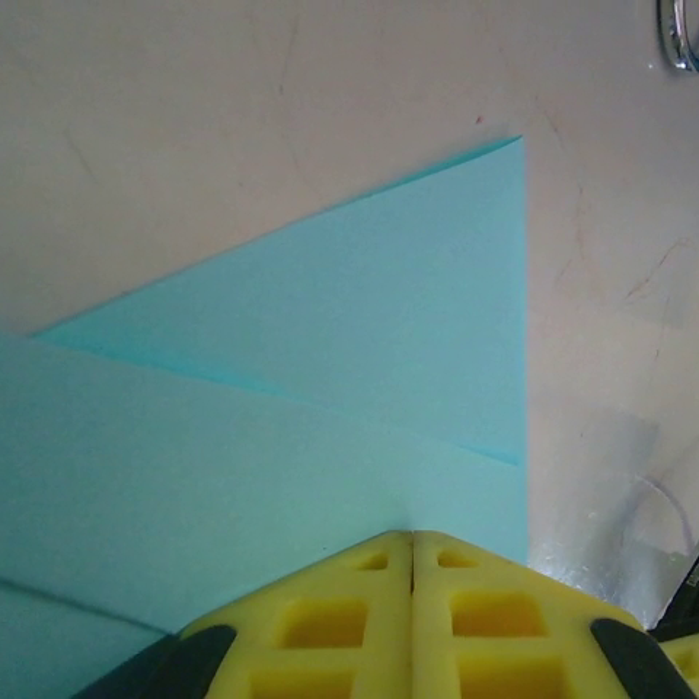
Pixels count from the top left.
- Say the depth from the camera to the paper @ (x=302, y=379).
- Around 6.8 cm.
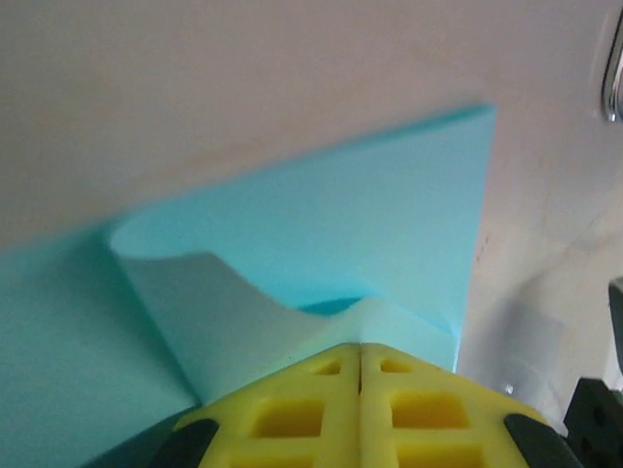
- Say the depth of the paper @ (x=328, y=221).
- Around 7.7 cm.
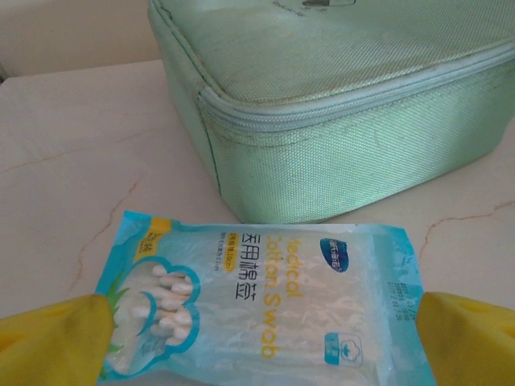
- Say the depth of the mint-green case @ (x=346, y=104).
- Around 14.6 cm.
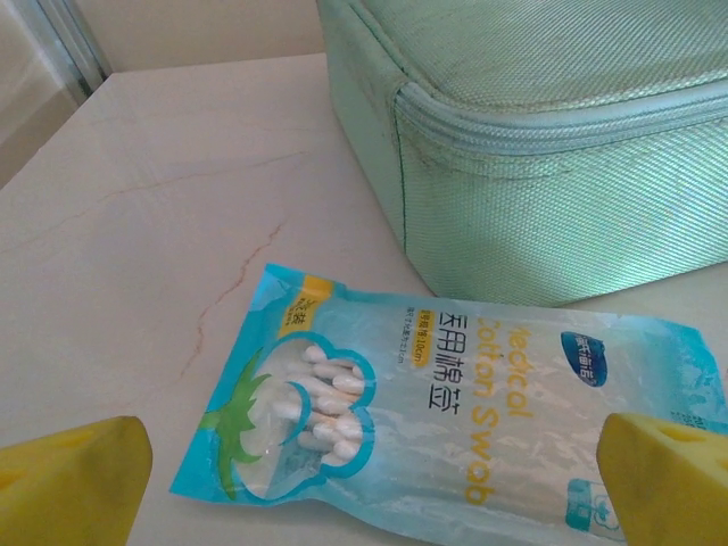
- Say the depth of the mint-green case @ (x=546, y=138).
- Around 12.6 cm.
